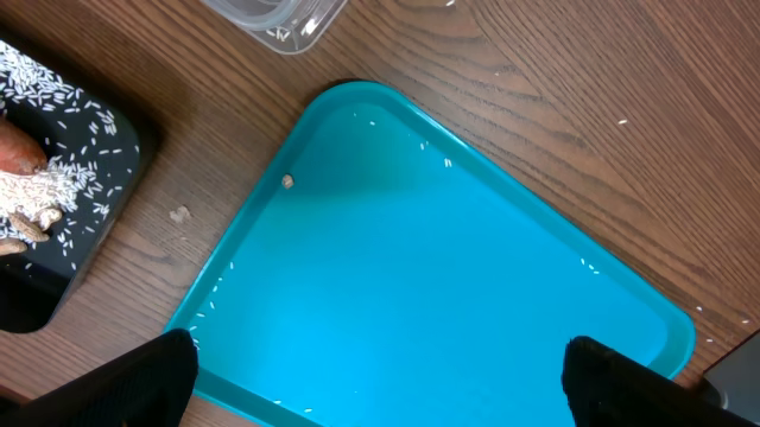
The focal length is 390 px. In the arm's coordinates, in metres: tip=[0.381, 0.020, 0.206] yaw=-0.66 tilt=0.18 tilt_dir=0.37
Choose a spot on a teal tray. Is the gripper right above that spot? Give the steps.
Teal tray: at (451, 261)
Spot straight below the gripper: (353, 178)
Gap right in the image ≈ 0.082 m
Gap up in the image ≈ -0.071 m
Image right, in the arm's axes = (cos(yaw), sin(yaw)) = (cos(-0.66), sin(-0.66)) = (0.790, -0.613)
Image up, in the arm's axes = (-sin(yaw), cos(yaw)) = (0.613, 0.790)
Move = gap right · image right + gap up · image up = 0.082 · (0.790, -0.613) + (-0.071) · (0.613, 0.790) = (0.021, -0.106) m
New position = tip + move = (0.381, 0.020) + (0.021, -0.106) = (0.402, -0.086) m
Length of the move = √(0.021² + (-0.106)²) = 0.108 m
Lined up (within 0.02 m)? 0.108 ≥ 0.02, so no
